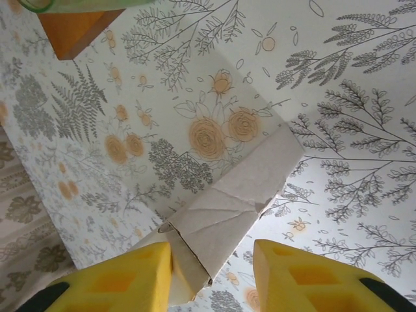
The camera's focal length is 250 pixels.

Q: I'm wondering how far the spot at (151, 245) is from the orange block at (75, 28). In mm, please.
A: 260
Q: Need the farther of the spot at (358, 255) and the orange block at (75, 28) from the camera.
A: orange block at (75, 28)
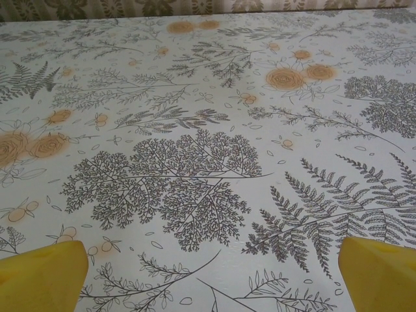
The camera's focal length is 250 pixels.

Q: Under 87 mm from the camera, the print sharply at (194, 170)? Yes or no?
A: no
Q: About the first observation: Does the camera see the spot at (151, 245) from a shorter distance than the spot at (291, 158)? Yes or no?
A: yes
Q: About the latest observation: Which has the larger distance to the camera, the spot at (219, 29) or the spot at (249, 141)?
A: spot at (219, 29)
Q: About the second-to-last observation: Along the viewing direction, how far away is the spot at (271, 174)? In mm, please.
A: 152
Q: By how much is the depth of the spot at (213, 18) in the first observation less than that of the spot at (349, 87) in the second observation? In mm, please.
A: 70
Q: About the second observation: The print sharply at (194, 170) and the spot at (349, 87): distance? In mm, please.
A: 186
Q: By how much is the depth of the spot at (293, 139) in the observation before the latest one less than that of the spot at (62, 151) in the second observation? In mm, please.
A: 34
